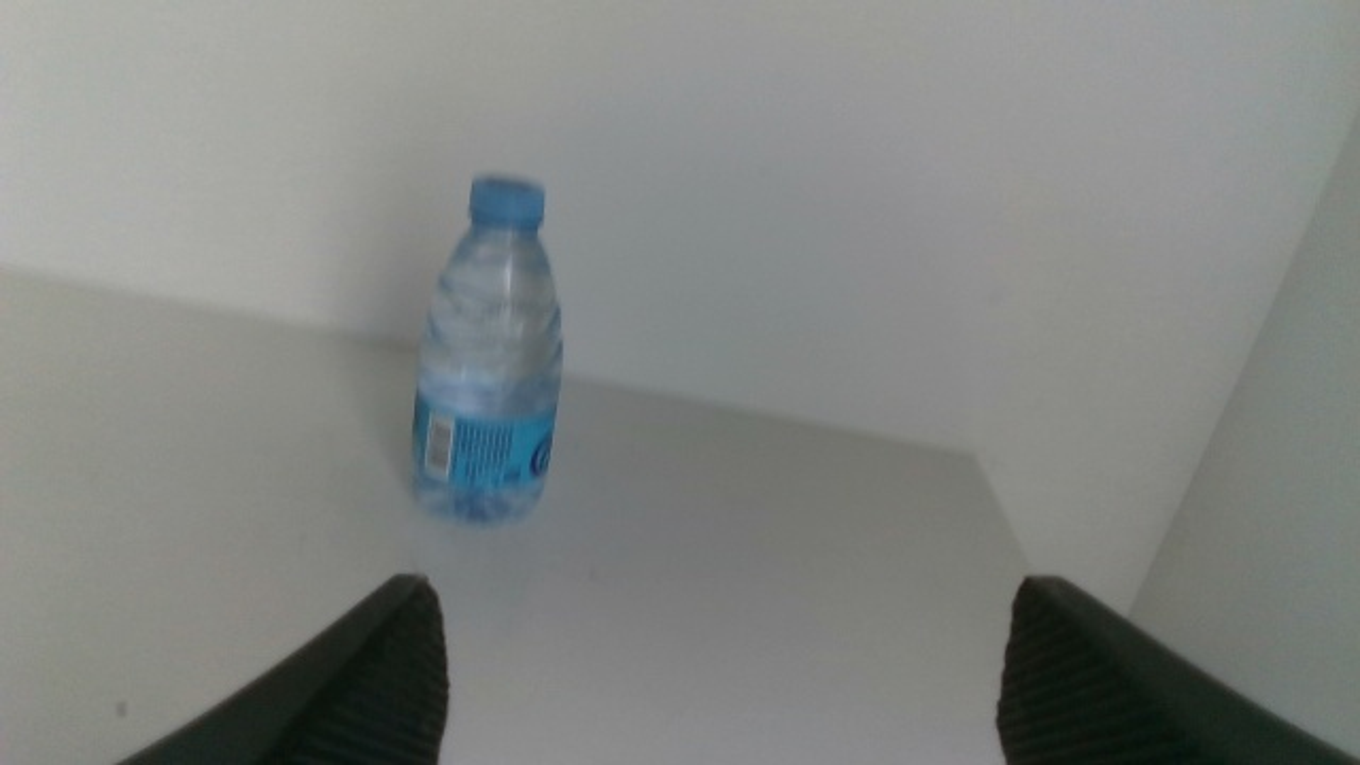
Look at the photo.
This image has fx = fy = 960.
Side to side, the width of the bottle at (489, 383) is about 6.5 centimeters.
